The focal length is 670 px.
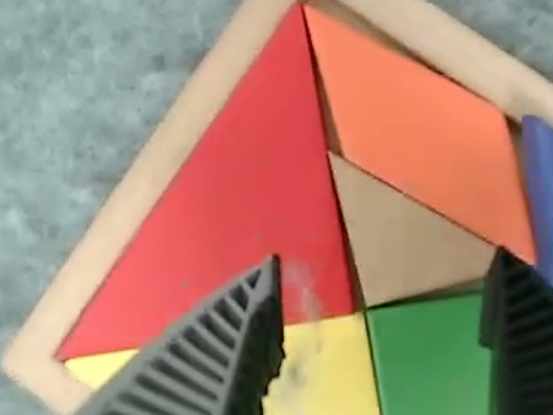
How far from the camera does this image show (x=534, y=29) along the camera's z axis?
0.468 ft

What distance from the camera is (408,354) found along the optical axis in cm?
14.1

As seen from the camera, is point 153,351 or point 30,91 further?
point 30,91

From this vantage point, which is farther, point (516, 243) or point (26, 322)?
point (26, 322)

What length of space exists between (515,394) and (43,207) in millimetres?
122

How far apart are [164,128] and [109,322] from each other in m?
0.045

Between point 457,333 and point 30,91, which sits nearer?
point 457,333

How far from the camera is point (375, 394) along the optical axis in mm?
143

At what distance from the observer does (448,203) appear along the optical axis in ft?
0.457

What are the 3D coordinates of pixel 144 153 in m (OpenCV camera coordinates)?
(-0.029, -0.012, 0.156)

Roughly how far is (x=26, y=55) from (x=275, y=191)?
0.072 metres

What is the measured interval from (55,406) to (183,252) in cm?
4.6

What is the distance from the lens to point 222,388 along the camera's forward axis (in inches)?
3.72

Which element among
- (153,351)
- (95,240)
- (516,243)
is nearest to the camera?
(153,351)

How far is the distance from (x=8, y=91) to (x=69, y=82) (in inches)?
0.62

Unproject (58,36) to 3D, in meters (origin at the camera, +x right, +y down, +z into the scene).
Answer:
(-0.052, -0.041, 0.169)

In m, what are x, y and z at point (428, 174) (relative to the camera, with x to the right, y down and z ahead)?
(0.032, -0.007, 0.140)

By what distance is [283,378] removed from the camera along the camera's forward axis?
14.8 centimetres

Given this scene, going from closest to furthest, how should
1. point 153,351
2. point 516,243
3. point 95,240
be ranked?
point 153,351 < point 516,243 < point 95,240

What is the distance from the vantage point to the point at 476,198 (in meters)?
0.138

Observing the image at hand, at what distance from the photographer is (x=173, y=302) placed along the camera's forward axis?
0.154 metres

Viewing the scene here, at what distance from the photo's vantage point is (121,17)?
0.165 meters
